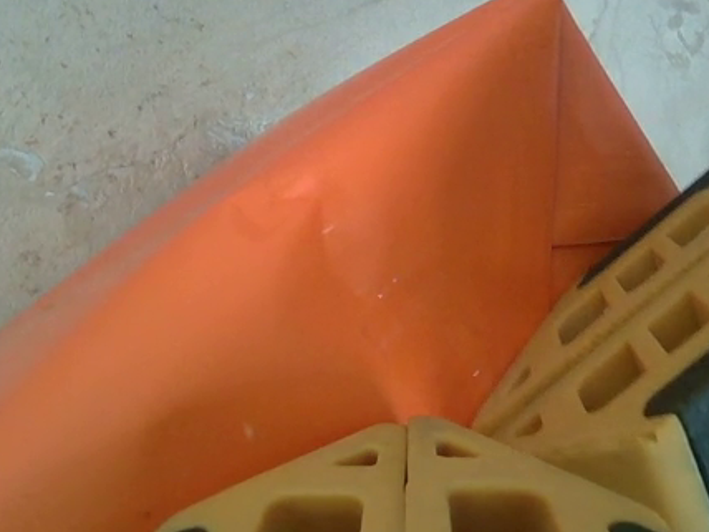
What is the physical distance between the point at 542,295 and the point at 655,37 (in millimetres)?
335

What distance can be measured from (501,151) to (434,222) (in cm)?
2.2

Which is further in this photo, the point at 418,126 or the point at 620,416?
the point at 418,126

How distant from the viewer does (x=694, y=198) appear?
0.104 meters

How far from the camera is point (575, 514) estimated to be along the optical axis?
2.60 inches

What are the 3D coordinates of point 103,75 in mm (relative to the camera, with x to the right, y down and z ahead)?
(-86, -66, 223)

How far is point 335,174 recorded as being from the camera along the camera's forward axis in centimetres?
9.3

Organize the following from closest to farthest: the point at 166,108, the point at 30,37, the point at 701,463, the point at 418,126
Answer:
the point at 701,463, the point at 418,126, the point at 30,37, the point at 166,108

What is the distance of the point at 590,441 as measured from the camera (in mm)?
78

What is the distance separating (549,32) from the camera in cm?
11.8

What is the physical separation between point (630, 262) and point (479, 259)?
0.082 feet

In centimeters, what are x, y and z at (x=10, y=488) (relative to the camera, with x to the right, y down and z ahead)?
(-3.5, 2.3, 7.1)

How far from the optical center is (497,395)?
0.106 metres

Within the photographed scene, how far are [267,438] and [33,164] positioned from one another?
0.167 metres

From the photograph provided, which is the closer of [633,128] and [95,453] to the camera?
[95,453]

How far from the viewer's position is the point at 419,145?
102mm

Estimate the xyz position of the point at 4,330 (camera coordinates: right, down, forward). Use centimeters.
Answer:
(-10.4, 1.9, 20.1)

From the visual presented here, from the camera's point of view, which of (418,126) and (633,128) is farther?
(633,128)

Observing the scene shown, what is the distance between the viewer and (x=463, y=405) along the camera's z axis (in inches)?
4.00

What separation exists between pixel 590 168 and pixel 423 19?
0.638 feet

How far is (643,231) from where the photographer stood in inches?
4.36

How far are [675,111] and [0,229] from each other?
36.8 cm

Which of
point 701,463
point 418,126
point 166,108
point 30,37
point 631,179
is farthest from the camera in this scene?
point 166,108
